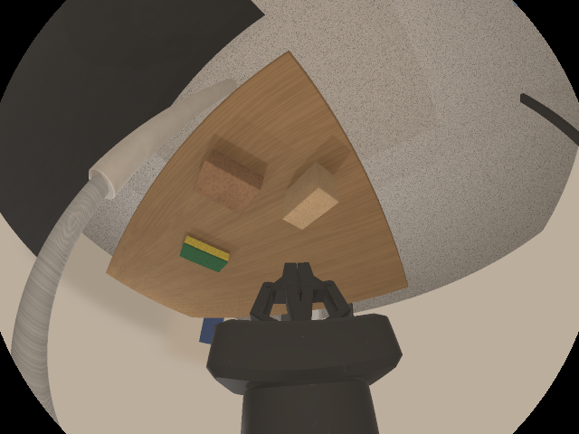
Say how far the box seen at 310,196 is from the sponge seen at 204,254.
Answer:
approx. 12.1 in
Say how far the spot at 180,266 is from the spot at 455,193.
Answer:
approx. 84.6 in
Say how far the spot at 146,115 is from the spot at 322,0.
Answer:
approx. 43.3 in
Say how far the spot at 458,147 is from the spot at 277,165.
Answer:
approx. 64.1 in
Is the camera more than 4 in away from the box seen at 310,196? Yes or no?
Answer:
yes
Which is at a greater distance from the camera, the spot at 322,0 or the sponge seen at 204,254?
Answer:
the spot at 322,0
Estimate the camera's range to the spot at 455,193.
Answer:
approx. 53.9 in
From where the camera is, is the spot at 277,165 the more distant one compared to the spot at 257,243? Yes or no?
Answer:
no
